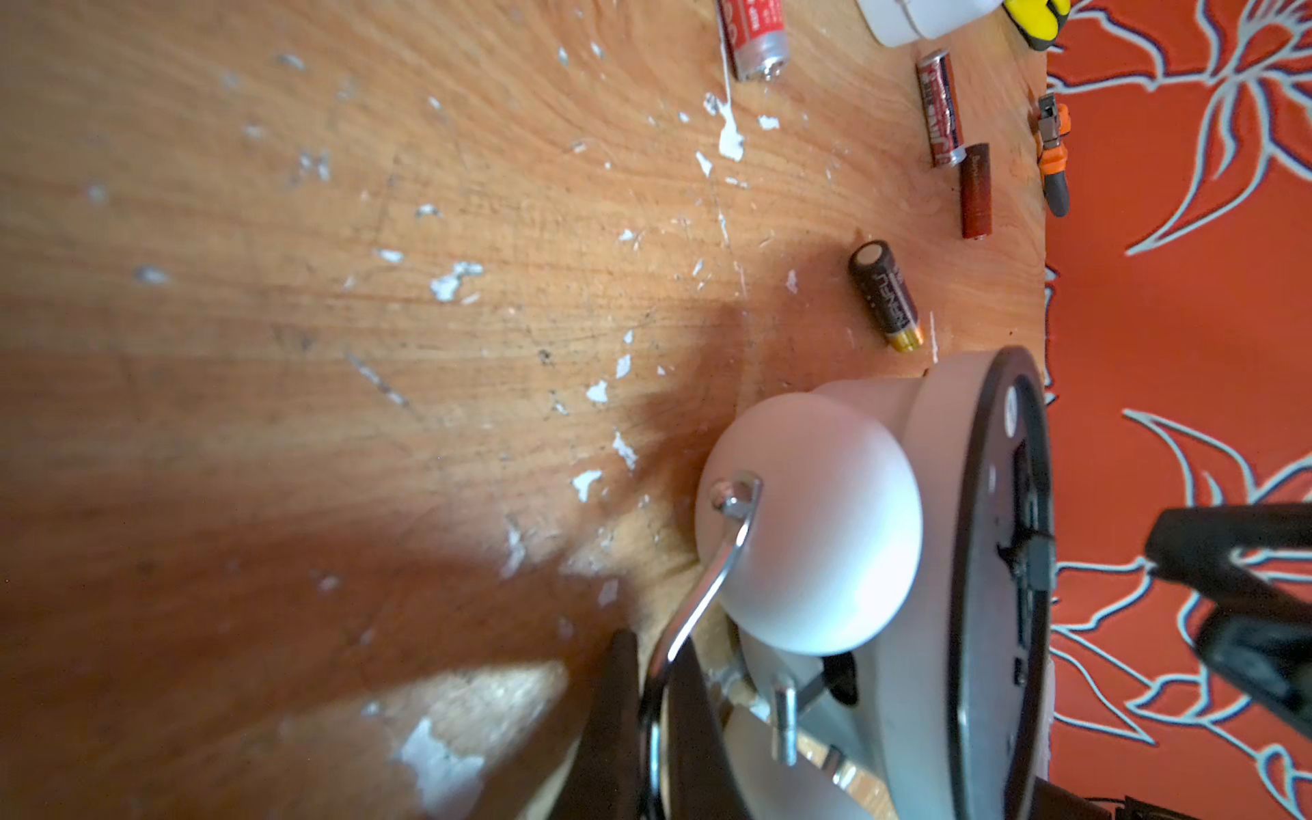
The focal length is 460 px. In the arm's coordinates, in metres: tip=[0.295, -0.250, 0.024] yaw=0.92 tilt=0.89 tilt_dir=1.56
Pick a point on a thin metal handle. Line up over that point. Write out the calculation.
Thin metal handle: pixel (735, 497)
Where the gripper would land: (638, 642)
Offset right in the picture ≈ 0.006 m
Offset up in the picture ≈ 0.032 m
Picture right, in the arm's axes = (cos(yaw), sin(yaw)) = (cos(0.92), sin(0.92)) = (0.606, 0.796)
Picture up, in the arm's axes = (-sin(yaw), cos(yaw)) = (-0.796, 0.606)
Move = offset right × picture right + offset up × picture up = 0.006 × (0.606, 0.796) + 0.032 × (-0.796, 0.606) = (-0.022, 0.024) m
Goal = tip + move = (0.295, -0.250) + (-0.022, 0.024) = (0.273, -0.226) m
Length of the move = √((-0.022)² + 0.024²) = 0.033 m
Lined up to begin with (within 0.02 m)? 0.033 ≥ 0.02, so no
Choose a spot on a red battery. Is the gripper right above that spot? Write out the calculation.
Red battery: pixel (749, 38)
Where the gripper would land: (638, 642)
Offset right in the picture ≈ 0.027 m
Offset up in the picture ≈ 0.133 m
Picture right, in the arm's axes = (cos(yaw), sin(yaw)) = (cos(0.92), sin(0.92)) = (0.606, 0.796)
Picture up, in the arm's axes = (-sin(yaw), cos(yaw)) = (-0.796, 0.606)
Move = offset right × picture right + offset up × picture up = 0.027 × (0.606, 0.796) + 0.133 × (-0.796, 0.606) = (-0.090, 0.102) m
Goal = tip + move = (0.295, -0.250) + (-0.090, 0.102) = (0.205, -0.148) m
Length of the move = √((-0.090)² + 0.102²) = 0.136 m
Lined up (within 0.02 m)? 0.136 ≥ 0.02, so no
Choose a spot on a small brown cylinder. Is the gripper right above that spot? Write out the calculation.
Small brown cylinder: pixel (977, 183)
Where the gripper would land: (638, 642)
Offset right in the picture ≈ 0.246 m
Offset up in the picture ≈ 0.166 m
Picture right, in the arm's axes = (cos(yaw), sin(yaw)) = (cos(0.92), sin(0.92)) = (0.606, 0.796)
Picture up, in the arm's axes = (-sin(yaw), cos(yaw)) = (-0.796, 0.606)
Move = offset right × picture right + offset up × picture up = 0.246 × (0.606, 0.796) + 0.166 × (-0.796, 0.606) = (0.017, 0.296) m
Goal = tip + move = (0.295, -0.250) + (0.017, 0.296) = (0.312, 0.046) m
Length of the move = √(0.017² + 0.296²) = 0.296 m
Lined up (within 0.02 m)? 0.296 ≥ 0.02, so no
